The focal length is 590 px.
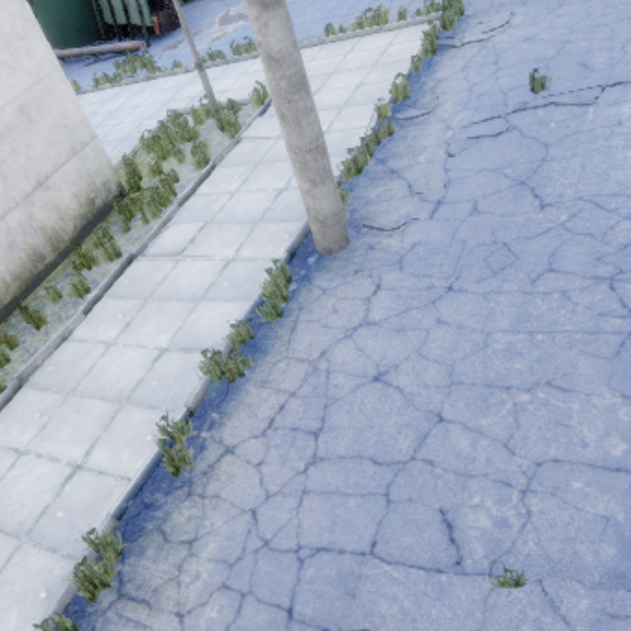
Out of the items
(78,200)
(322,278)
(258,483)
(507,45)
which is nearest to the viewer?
(258,483)

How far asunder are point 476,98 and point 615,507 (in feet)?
27.0

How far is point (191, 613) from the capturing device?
4.83 meters

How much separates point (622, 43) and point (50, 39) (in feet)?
72.6

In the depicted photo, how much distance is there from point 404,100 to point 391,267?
16.8 ft

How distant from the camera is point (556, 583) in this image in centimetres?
430

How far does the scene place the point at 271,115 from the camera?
43.5 ft

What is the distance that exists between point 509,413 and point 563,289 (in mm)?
1849

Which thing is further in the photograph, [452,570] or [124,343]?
[124,343]

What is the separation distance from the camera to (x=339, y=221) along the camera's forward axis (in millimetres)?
8353

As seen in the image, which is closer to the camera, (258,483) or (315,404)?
(258,483)

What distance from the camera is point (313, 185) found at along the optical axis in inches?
314

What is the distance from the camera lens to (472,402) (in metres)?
5.89

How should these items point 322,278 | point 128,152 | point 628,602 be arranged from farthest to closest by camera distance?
point 128,152
point 322,278
point 628,602

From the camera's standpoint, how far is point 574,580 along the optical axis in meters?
4.36

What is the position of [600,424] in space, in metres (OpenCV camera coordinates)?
(2.47, 0.99, 5.35)

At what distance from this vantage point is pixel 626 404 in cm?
545

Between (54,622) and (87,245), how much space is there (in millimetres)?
7838

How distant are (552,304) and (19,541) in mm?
6317

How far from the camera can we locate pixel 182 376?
7.38 m

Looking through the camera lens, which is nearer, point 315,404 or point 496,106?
point 315,404

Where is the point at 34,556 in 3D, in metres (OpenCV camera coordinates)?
(-2.97, 2.54, 5.74)

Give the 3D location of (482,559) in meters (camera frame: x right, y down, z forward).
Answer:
(1.31, 1.96, 4.63)
